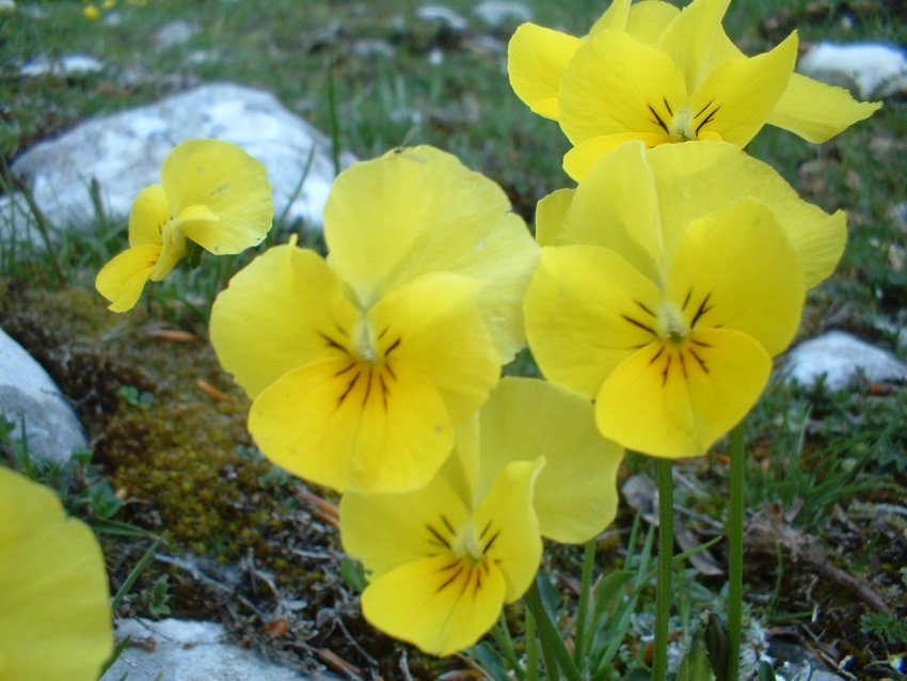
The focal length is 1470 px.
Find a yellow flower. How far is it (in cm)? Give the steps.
Pixel: (380, 323)
Edges: (281, 464), (482, 176)
Apparent span = sqrt((482 - 281)**2 + (464 - 176)**2) = 351 px
Physical span ~ 3.1 cm
Depth = focal length * physical span / apparent span = 1470 * 3.1 / 351 = 13.0 cm
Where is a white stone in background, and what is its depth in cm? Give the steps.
Pixel: (157, 135)
Edges: (13, 170), (352, 157)
Apparent span = sqrt((352 - 13)**2 + (170 - 157)**2) = 339 px
Physical span ~ 8.0 cm
Depth = focal length * physical span / apparent span = 1470 * 8.0 / 339 = 34.7 cm
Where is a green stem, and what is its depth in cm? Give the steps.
Pixel: (585, 601)
Edges: (578, 666), (593, 537)
Apparent span = sqrt((593 - 578)**2 + (666 - 537)**2) = 130 px
Physical span ~ 1.5 cm
Depth = focal length * physical span / apparent span = 1470 * 1.5 / 130 = 17.0 cm
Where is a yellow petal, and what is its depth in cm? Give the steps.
Pixel: (429, 234)
Edges: (333, 189), (527, 279)
Apparent span = sqrt((527 - 333)**2 + (279 - 189)**2) = 214 px
Physical span ~ 1.9 cm
Depth = focal length * physical span / apparent span = 1470 * 1.9 / 214 = 13.1 cm
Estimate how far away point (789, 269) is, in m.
0.13
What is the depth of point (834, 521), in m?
0.22
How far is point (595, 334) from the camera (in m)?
0.13
